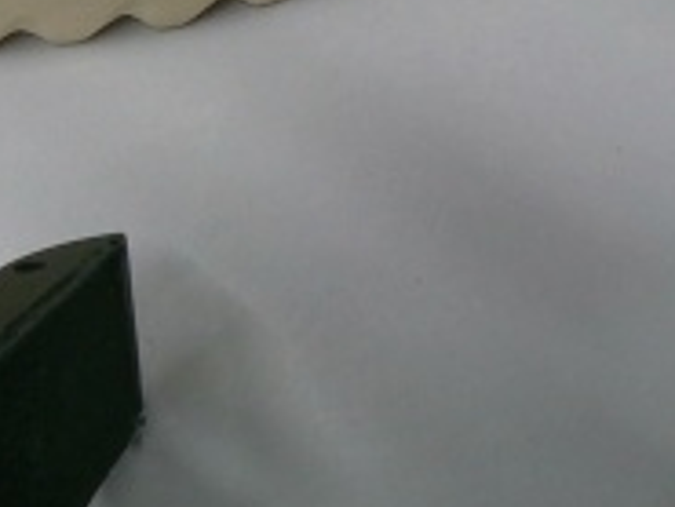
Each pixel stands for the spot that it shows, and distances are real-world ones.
- Between the spot at pixel (505, 100) and the spot at pixel (1, 428), what's the distance? Use a full sentence.
- The real-world distance between the spot at pixel (505, 100) and the spot at pixel (1, 428) is approximately 8.0 centimetres.
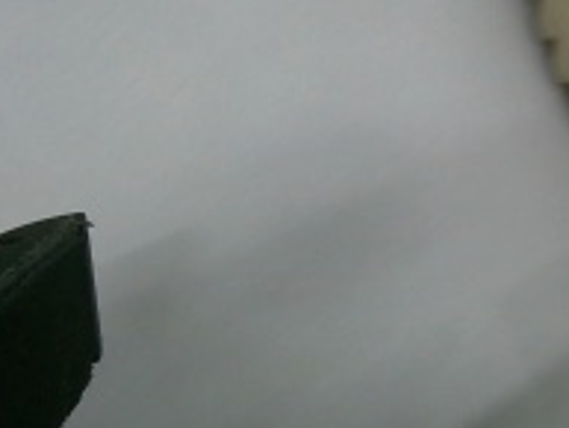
- Between the spot at pixel (372, 48) and the spot at pixel (405, 222), what's the distance? Use a full sentence.
- The real-world distance between the spot at pixel (372, 48) and the spot at pixel (405, 222) is approximately 5.5 centimetres.
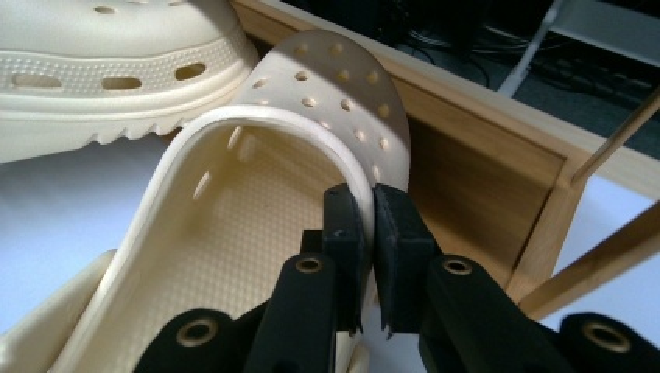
- Between the spot at pixel (265, 345) and the spot at pixel (502, 212), what's the distance? Use a full sentence.
- The real-world distance between the spot at pixel (265, 345) and the spot at pixel (502, 212) is approximately 24.1 centimetres.
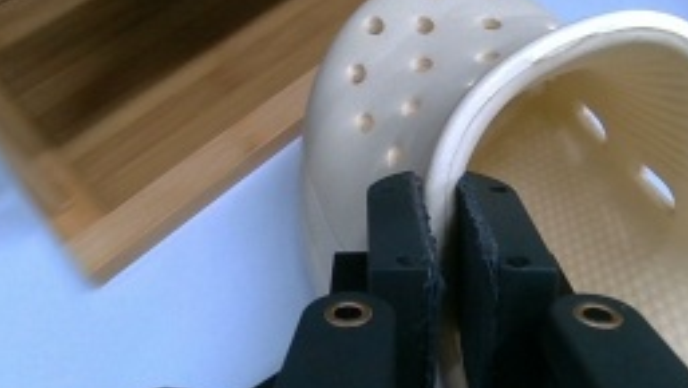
- Between the spot at pixel (453, 143) and the spot at pixel (247, 365), what's the distance? Use a full sentence.
- The real-world distance between the spot at pixel (453, 143) and the spot at pixel (247, 365) is approximately 12.9 centimetres.
